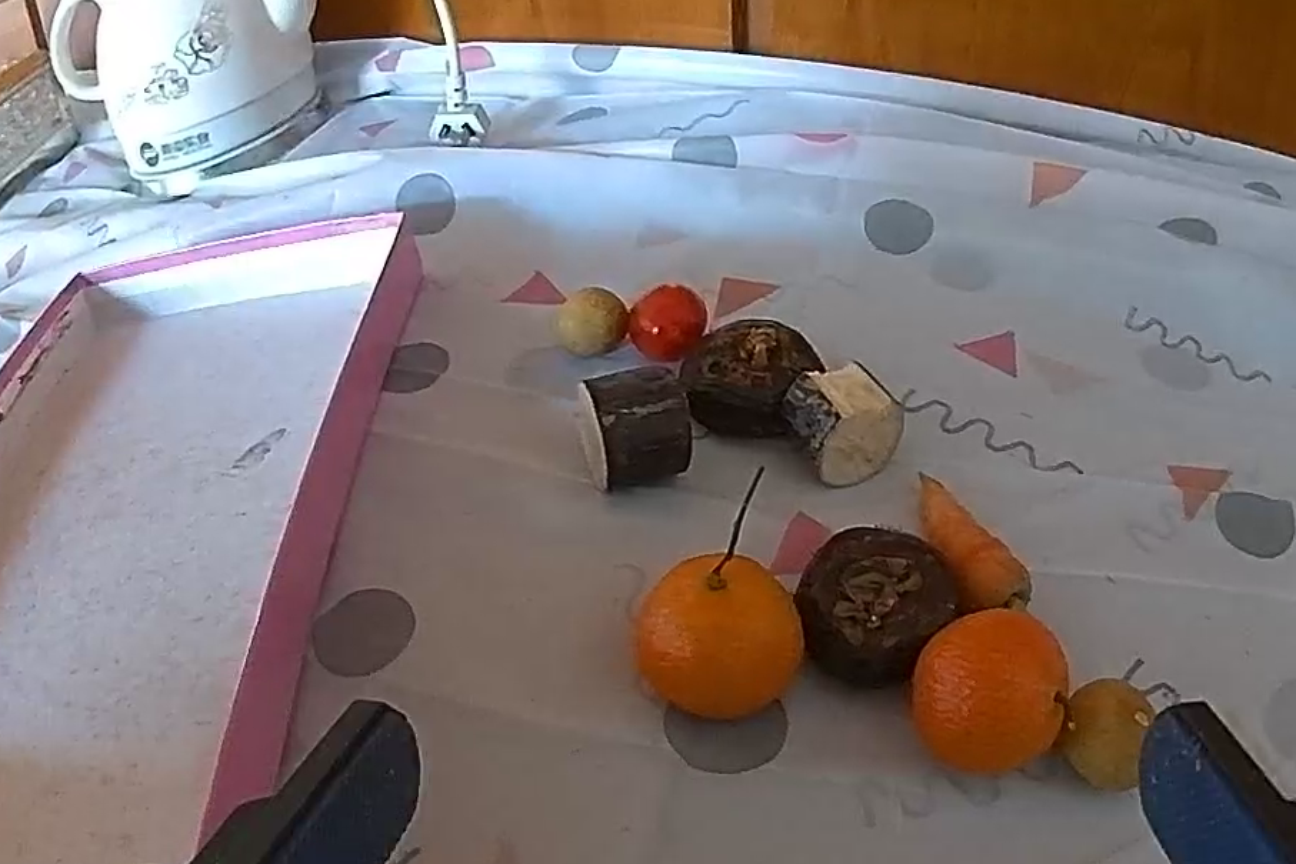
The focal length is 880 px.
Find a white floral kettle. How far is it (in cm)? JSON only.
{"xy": [205, 83], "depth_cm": 41.3}
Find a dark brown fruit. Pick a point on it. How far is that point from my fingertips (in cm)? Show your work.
Where the fingertips would meet: at (783, 687), depth ≈ 12.9 cm
Dark brown fruit: at (879, 593), depth ≈ 21.9 cm
Forward = object depth − fingertip depth = 21.9 − 12.9 = 9.0 cm
Right of the fingertips ≈ 2.5 cm
Down from the fingertips ≈ 0.1 cm
Distance = √(forward² + right² + down²) = √(9.0² + 2.5² + 0.1²) = 9.3 cm
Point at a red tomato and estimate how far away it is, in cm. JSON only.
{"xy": [672, 316], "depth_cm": 30.5}
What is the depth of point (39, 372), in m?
0.288
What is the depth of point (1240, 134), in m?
0.448
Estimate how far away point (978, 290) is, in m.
0.360
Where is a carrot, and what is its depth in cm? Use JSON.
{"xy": [990, 573], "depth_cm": 22.9}
